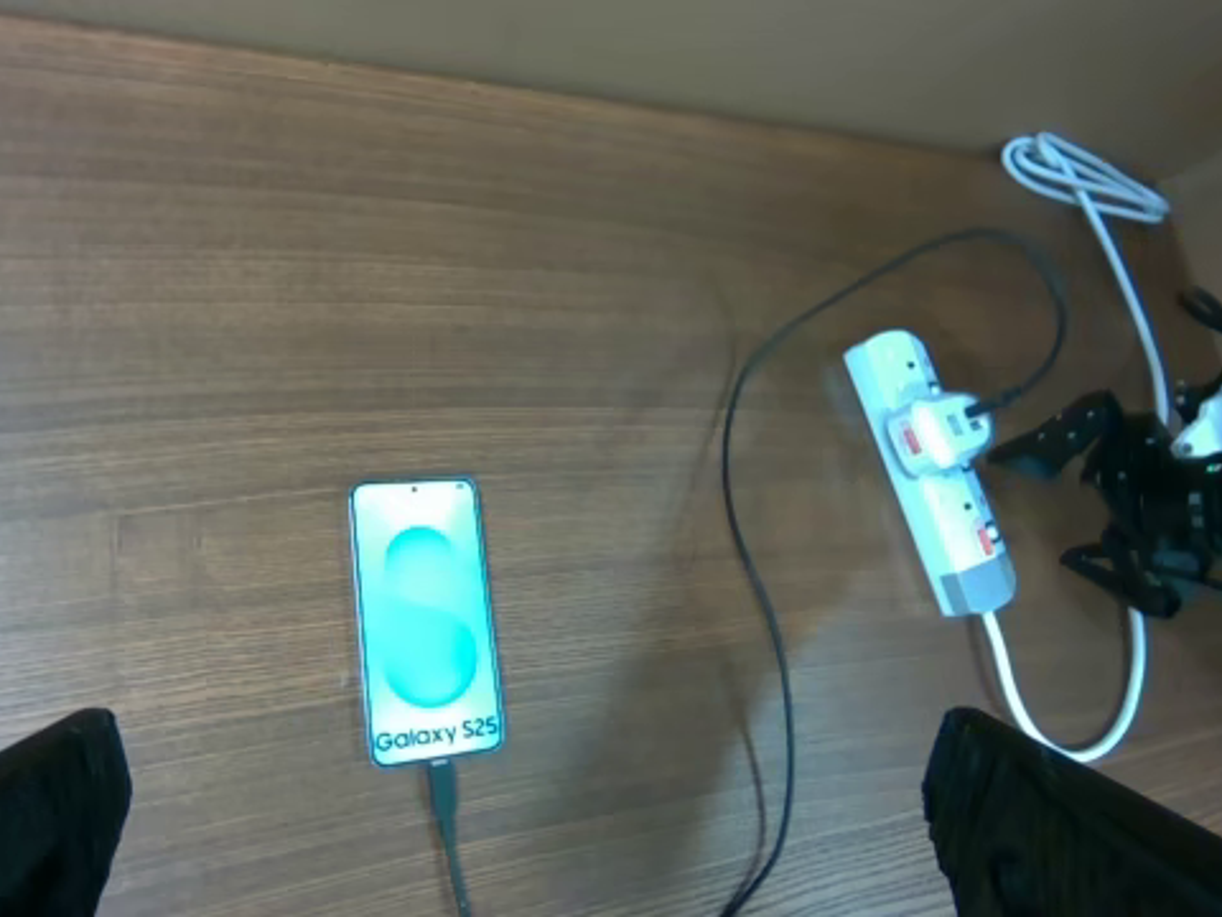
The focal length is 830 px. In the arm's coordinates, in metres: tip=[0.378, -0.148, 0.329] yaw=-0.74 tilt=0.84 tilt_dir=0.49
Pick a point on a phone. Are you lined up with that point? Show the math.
Phone: at (434, 696)
Where the gripper would land, going straight down: (277, 736)
Error right in the image ≈ 0.075 m
Error up in the image ≈ 0.021 m
Image right, in the arm's axes = (cos(yaw), sin(yaw)) = (cos(-0.74), sin(-0.74)) = (0.738, -0.674)
Image up, in the arm's axes = (-sin(yaw), cos(yaw)) = (0.674, 0.738)
Move = error right · image right + error up · image up = 0.075 · (0.738, -0.674) + 0.021 · (0.674, 0.738) = (0.070, -0.035) m
Target = tip + move = (0.378, -0.148) + (0.070, -0.035) = (0.448, -0.183) m
Length of the move = √(0.070² + (-0.035)²) = 0.078 m
Lined up (within 0.02 m)? 0.078 ≥ 0.02, so no
